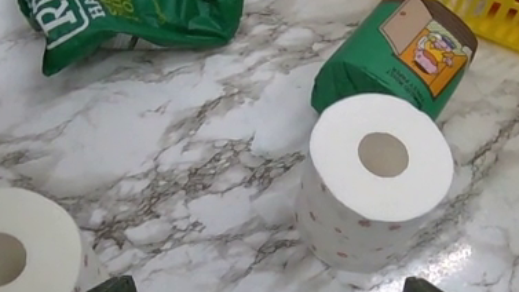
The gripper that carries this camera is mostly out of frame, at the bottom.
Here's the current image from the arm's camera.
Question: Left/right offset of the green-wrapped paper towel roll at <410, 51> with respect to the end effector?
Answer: Measured left/right from the fingertips, the green-wrapped paper towel roll at <410, 51> sits 10.7 cm right.

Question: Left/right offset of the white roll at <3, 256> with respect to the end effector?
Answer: Measured left/right from the fingertips, the white roll at <3, 256> sits 17.9 cm left.

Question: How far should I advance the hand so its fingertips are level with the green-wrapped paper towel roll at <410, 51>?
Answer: Along the gripper's pointing direction, the green-wrapped paper towel roll at <410, 51> lies ahead of the fingertips by 31.6 cm.

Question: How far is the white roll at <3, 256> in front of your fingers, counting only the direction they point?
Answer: Along where the gripper points, the separation between its tips and the white roll at <3, 256> is 12.5 cm.

